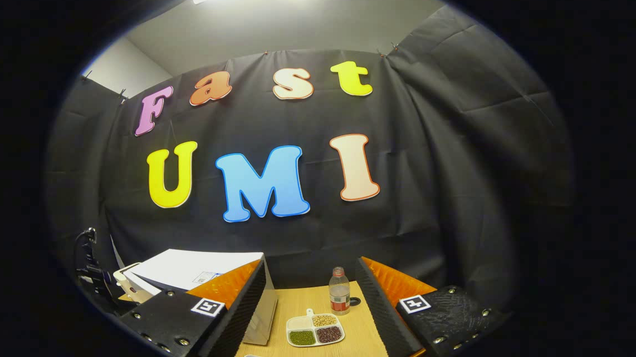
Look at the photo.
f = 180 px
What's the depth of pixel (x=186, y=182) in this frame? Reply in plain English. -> Looking through the camera, pixel (x=186, y=182) is about 23.7 inches away.
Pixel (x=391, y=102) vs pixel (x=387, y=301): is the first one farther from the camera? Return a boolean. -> True
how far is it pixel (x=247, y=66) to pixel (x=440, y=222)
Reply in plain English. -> The 3D distance between pixel (x=247, y=66) and pixel (x=440, y=222) comes to 49.7 inches.
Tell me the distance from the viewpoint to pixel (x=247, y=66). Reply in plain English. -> The camera sees pixel (x=247, y=66) at a depth of 28.0 inches.
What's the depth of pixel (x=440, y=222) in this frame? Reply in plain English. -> The depth of pixel (x=440, y=222) is 24.2 inches.
